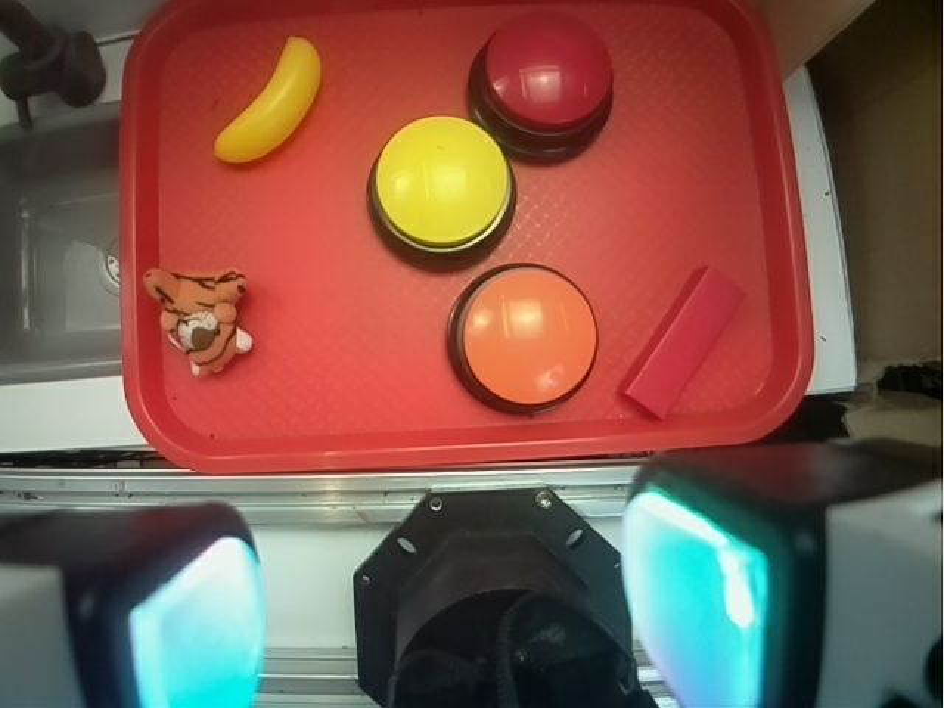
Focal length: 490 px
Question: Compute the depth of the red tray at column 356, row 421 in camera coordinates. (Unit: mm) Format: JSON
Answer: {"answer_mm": 298}

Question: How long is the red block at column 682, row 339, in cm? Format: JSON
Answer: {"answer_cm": 9.7}

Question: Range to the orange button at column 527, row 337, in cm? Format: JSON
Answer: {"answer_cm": 26.9}

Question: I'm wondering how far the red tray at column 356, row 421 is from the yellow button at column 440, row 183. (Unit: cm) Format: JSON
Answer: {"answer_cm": 14.8}

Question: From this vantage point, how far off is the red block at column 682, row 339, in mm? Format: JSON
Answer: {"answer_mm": 294}

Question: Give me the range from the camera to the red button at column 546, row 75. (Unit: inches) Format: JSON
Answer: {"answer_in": 10.7}

